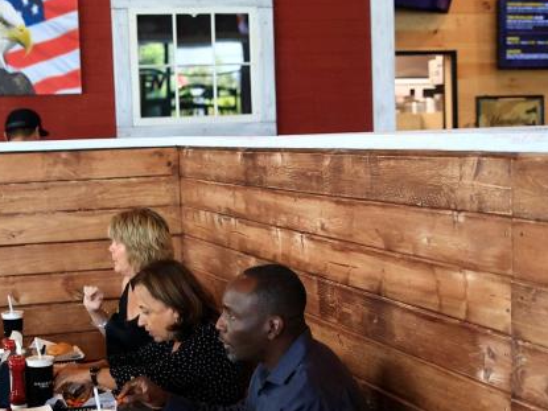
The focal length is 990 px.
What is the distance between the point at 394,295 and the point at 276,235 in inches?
39.0

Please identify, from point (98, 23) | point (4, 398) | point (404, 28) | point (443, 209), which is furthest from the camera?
point (404, 28)

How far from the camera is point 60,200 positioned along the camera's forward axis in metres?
5.04

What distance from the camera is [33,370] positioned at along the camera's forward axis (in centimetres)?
348

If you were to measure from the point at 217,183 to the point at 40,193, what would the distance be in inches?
39.1

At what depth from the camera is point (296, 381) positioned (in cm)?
270

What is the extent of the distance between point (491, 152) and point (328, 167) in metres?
0.96

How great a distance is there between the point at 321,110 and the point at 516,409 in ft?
16.8

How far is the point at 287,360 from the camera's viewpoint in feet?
9.12

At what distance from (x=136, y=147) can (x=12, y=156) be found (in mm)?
662

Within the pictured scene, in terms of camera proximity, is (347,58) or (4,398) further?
(347,58)

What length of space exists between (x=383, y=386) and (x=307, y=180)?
848 millimetres

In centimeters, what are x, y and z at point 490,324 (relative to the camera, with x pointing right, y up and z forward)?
(53, -30, 254)

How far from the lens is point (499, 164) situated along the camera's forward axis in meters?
2.48

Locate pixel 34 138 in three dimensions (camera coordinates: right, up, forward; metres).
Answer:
(-1.56, 0.44, 6.34)

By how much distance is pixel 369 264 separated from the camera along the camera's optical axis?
316 cm

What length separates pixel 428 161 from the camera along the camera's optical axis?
2.79 metres

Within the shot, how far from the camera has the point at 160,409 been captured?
3.37 meters

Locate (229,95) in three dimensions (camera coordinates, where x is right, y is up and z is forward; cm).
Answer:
(-33, 79, 718)

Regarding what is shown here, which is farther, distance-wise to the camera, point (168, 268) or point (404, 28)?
point (404, 28)

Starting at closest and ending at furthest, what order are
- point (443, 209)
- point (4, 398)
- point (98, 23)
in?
point (443, 209) → point (4, 398) → point (98, 23)

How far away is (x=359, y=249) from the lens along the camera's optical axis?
322 centimetres

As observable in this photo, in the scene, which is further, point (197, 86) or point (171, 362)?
point (197, 86)
